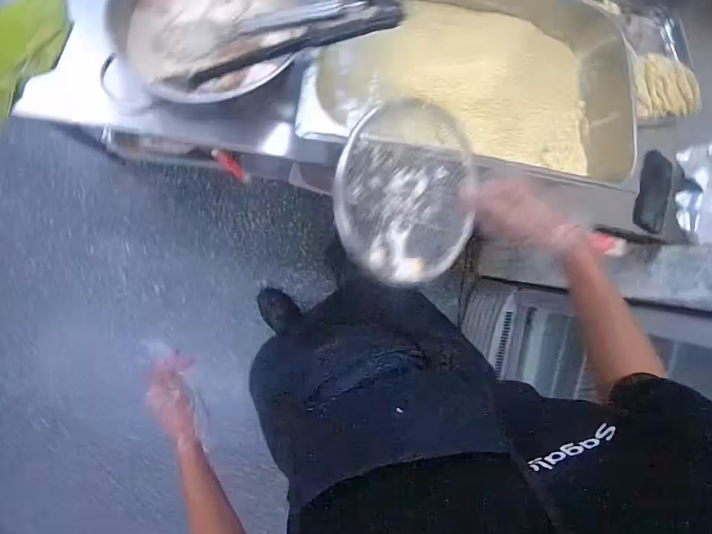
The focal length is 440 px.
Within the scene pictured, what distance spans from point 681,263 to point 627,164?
0.21m

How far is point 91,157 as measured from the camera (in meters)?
1.16

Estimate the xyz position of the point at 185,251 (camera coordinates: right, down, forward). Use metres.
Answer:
(-0.515, -0.037, 1.265)

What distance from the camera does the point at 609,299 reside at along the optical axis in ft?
1.27

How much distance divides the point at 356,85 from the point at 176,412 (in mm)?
519

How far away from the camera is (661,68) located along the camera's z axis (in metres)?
0.66

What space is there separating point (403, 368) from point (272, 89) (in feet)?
1.45

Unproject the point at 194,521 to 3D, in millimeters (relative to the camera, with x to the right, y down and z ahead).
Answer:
(-189, 305, 431)

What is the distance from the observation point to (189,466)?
0.48m

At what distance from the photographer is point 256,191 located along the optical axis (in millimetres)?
1300

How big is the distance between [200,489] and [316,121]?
455 millimetres

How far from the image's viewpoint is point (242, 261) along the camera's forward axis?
1302 millimetres

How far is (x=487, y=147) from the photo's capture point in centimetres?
62.8

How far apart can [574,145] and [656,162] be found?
0.795ft

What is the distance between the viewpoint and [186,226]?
1272mm

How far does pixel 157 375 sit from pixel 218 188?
0.84m

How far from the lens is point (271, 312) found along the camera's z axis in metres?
1.33

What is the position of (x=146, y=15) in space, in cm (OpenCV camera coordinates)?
(-27.1, -30.8, 44.3)
